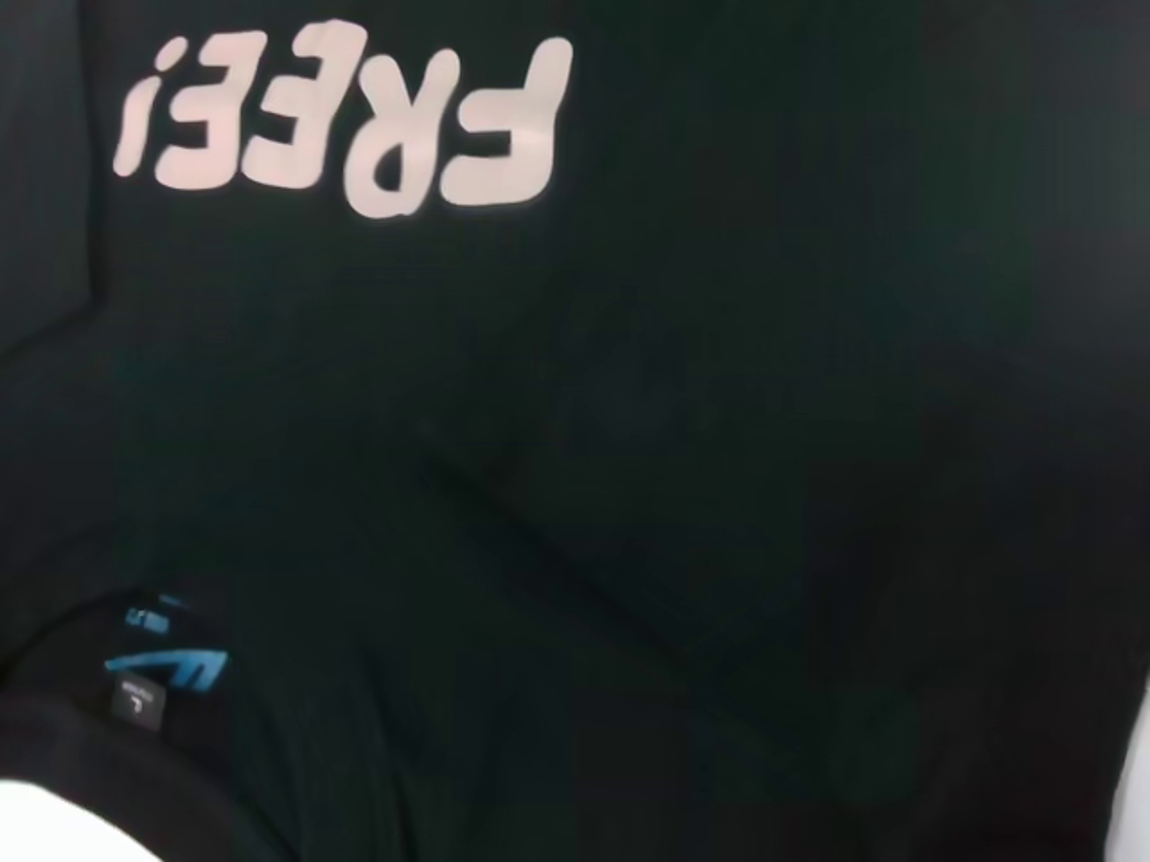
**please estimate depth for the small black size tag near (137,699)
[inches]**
It's about 11.8 inches away.

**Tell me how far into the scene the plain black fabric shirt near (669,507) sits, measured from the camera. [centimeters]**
That's 24.3 centimeters.

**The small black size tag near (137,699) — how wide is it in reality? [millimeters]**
Probably around 12 millimeters.

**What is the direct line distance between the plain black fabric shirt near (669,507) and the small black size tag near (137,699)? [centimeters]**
About 16.3 centimeters apart.

